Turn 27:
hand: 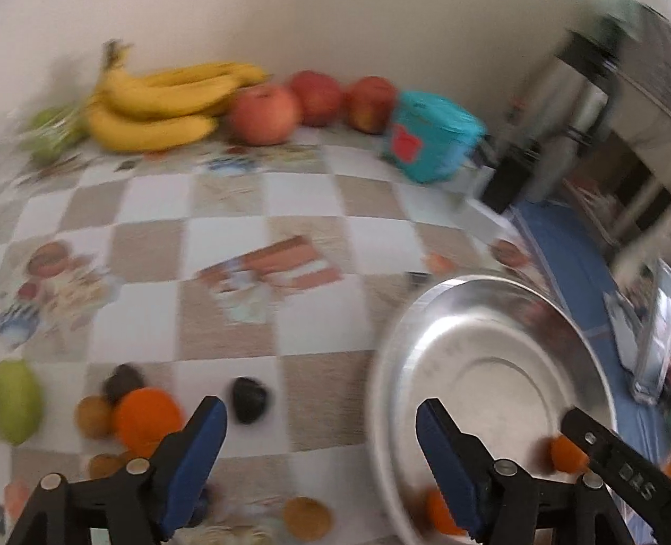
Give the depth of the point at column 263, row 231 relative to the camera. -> The z-distance from the camera to the point at column 263, row 231 is 0.255m.
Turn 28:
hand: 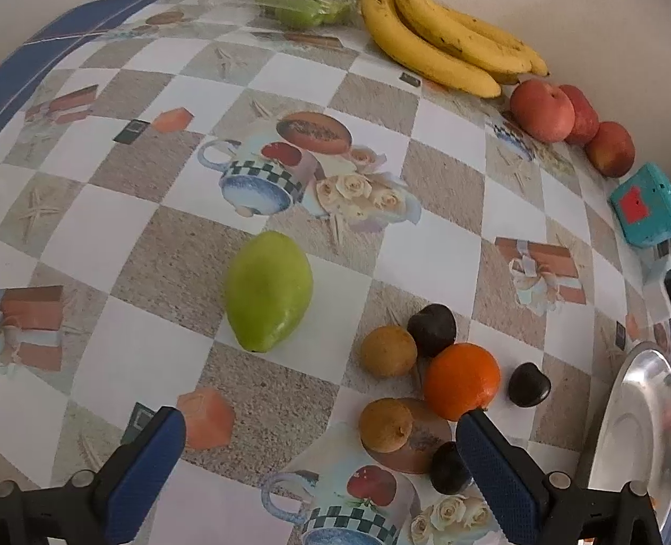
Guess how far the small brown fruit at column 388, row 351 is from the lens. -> The depth of the small brown fruit at column 388, row 351 is 0.144m.
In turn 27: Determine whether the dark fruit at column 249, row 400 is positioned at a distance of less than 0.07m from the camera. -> no
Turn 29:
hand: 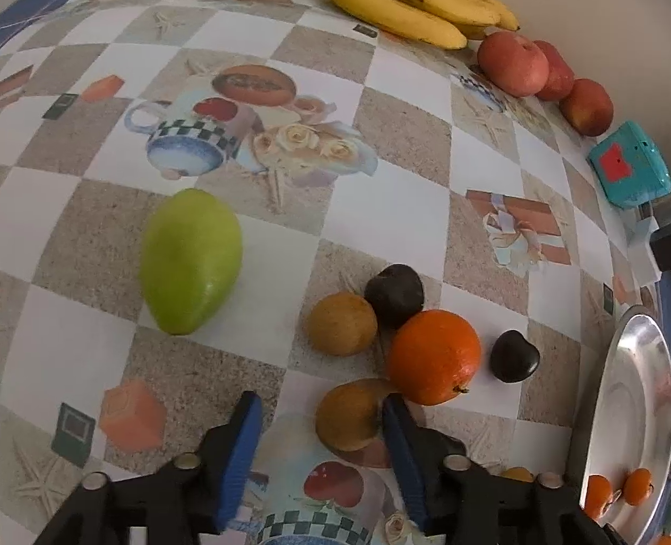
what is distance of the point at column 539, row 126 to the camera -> The z-distance from the camera to the point at column 539, row 126 is 0.259m.
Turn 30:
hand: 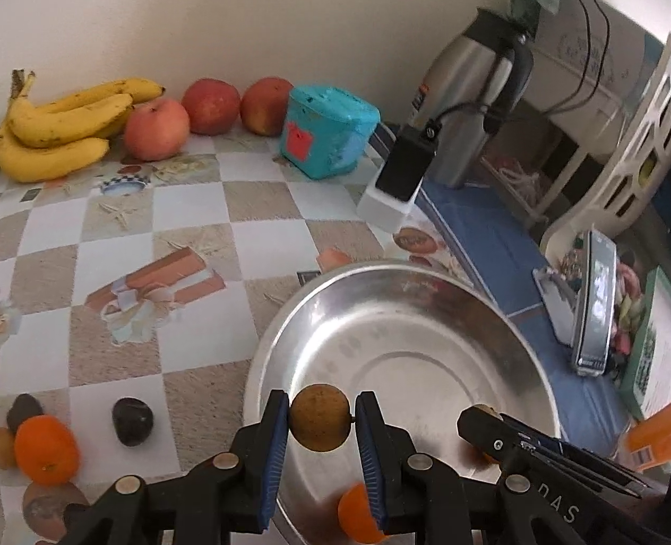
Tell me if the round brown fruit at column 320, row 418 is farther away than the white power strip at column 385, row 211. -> no
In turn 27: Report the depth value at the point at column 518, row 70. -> The point at column 518, row 70 lies at roughly 0.424m from the camera.
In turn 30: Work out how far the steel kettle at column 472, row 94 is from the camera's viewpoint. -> The steel kettle at column 472, row 94 lies at roughly 0.359m from the camera.
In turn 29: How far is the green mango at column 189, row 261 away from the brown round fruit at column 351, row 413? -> The vector from the green mango at column 189, row 261 to the brown round fruit at column 351, row 413 has a length of 0.078m.
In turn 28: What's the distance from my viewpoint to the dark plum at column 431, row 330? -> Looking through the camera, the dark plum at column 431, row 330 is about 0.154m away.
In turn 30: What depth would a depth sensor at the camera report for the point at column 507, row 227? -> Looking through the camera, the point at column 507, row 227 is about 0.430m away.
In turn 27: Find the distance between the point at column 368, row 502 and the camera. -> Along the camera's viewing axis, the point at column 368, row 502 is 0.153m out.
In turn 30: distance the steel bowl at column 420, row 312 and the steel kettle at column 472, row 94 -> The distance separating the steel bowl at column 420, row 312 and the steel kettle at column 472, row 94 is roughly 0.311m.
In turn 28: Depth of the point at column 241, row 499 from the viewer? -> The image puts the point at column 241, row 499 at a depth of 0.120m.
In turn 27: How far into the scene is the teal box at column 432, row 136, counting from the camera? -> The depth of the teal box at column 432, row 136 is 0.301m.
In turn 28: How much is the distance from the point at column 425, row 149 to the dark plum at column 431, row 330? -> A string stretched from the point at column 425, row 149 to the dark plum at column 431, row 330 would measure 0.144m.
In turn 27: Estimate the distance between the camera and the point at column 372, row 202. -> The z-distance from the camera to the point at column 372, row 202 is 0.306m.
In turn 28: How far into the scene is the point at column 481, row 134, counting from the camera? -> Along the camera's viewing axis, the point at column 481, row 134 is 0.256m out.
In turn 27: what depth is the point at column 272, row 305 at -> Relative to the camera, the point at column 272, row 305 sits at a depth of 0.219m.
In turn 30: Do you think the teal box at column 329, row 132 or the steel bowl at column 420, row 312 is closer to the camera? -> Depth-wise, of the teal box at column 329, row 132 and the steel bowl at column 420, row 312, the nearer is the steel bowl.
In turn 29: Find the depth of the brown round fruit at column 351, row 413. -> Measured from the camera, the brown round fruit at column 351, row 413 is 0.110m away.
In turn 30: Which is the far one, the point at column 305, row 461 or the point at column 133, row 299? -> Of the point at column 305, row 461 and the point at column 133, row 299, the camera is farther from the point at column 133, row 299.
